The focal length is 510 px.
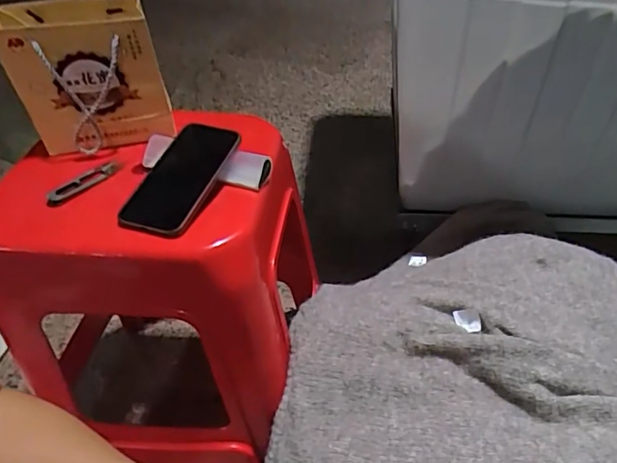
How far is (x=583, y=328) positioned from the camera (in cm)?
63.1

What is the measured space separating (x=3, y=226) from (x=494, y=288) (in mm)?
597

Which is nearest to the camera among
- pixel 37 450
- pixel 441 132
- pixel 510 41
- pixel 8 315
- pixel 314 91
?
pixel 37 450

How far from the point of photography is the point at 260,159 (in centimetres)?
62.4

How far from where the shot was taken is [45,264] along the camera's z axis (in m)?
0.579

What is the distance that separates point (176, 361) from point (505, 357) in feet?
2.163

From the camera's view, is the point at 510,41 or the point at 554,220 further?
the point at 554,220

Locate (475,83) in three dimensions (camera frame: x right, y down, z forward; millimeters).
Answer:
(285, -247, 846)

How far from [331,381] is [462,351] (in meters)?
0.174

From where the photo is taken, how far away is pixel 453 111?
0.905 metres

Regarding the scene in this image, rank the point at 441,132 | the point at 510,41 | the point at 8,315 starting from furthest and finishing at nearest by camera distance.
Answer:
the point at 441,132 > the point at 510,41 > the point at 8,315

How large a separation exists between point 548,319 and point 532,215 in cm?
43.2

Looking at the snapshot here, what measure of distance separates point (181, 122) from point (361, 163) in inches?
34.93

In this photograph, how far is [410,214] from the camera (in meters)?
1.039

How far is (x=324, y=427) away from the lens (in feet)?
2.055

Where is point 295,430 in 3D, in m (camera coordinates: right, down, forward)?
(-0.014, 0.256, 0.638)

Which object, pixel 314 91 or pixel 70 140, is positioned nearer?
pixel 70 140

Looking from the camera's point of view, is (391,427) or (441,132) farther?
(441,132)

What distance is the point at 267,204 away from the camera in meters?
0.643

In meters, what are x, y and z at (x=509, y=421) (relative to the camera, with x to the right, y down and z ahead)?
(0.250, 0.236, 0.578)

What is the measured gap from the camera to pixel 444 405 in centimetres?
60.9

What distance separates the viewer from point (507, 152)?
3.015 ft

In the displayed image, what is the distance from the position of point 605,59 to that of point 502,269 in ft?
1.200
